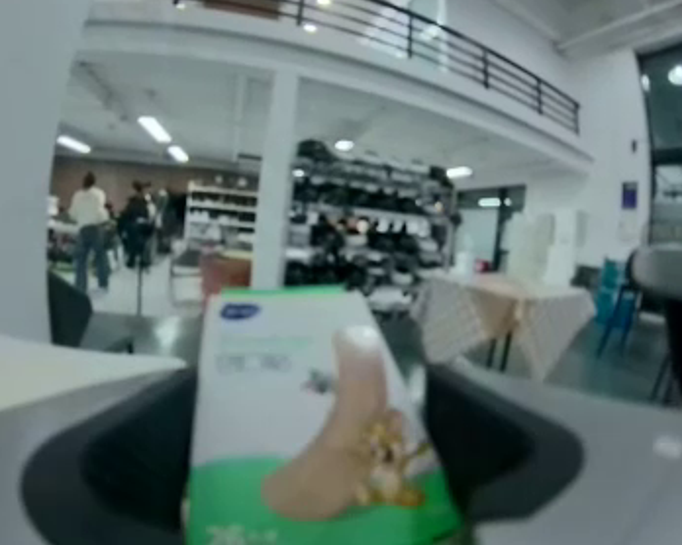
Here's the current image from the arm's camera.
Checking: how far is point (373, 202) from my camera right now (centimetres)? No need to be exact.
~293 cm.
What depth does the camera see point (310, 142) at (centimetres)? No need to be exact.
~249 cm.
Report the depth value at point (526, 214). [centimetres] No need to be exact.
~521 cm.
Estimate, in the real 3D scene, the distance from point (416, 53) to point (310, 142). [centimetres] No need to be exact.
~177 cm.
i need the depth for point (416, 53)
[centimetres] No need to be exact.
~279 cm.
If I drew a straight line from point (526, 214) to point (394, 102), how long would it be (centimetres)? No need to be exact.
~393 cm.
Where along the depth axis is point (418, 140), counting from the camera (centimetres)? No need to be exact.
~411 cm.
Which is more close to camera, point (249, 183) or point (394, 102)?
Point (394, 102).
